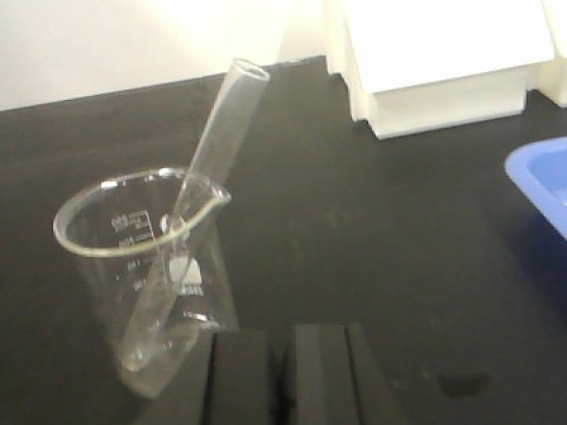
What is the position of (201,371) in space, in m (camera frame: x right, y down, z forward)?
(-0.013, 0.025, 0.099)

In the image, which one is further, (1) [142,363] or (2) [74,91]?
(2) [74,91]

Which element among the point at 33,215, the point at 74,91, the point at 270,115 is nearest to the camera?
the point at 33,215

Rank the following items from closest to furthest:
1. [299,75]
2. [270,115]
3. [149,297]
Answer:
[149,297]
[270,115]
[299,75]

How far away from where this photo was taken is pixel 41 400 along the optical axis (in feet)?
1.105

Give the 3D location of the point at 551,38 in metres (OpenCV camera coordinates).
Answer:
(0.218, -0.141, 0.510)

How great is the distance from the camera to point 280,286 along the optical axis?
390 mm

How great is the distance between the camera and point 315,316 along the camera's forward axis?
36.1 centimetres

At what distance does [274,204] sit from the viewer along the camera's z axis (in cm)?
47.8

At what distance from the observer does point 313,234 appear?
1.424 feet

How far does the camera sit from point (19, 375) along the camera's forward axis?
0.356 meters

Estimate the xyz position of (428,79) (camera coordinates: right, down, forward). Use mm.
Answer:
(117, -107, 502)

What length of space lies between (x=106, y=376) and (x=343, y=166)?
0.258 m

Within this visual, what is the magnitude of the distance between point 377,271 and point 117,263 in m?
0.174

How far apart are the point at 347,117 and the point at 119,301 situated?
360mm

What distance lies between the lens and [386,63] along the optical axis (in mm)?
506

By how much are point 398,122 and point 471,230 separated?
0.158 metres

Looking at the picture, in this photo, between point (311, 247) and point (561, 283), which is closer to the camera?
point (561, 283)

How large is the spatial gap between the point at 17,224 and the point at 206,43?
351mm

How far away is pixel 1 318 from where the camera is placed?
404 millimetres

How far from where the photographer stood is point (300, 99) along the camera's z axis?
0.654 meters

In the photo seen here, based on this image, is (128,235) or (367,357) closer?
(367,357)

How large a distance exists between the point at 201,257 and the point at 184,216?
0.026 m
